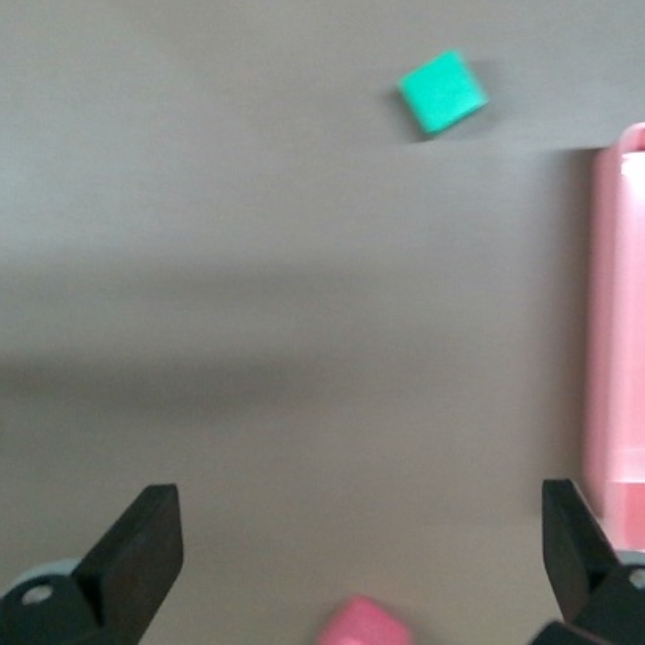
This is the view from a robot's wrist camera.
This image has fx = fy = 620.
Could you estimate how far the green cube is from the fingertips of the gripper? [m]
0.370
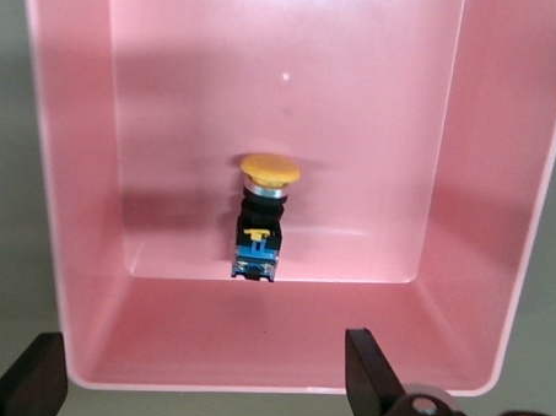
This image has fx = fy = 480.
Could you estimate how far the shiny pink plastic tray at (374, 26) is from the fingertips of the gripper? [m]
0.218
